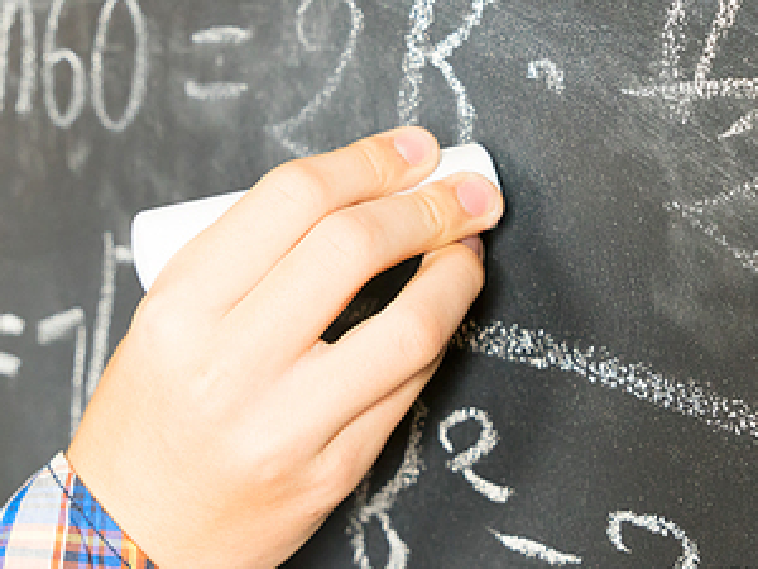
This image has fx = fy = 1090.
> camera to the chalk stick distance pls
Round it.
30 cm.
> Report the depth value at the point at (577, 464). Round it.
31 cm.
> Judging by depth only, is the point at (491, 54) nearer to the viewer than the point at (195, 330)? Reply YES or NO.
NO.
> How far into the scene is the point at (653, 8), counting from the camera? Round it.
28 cm.
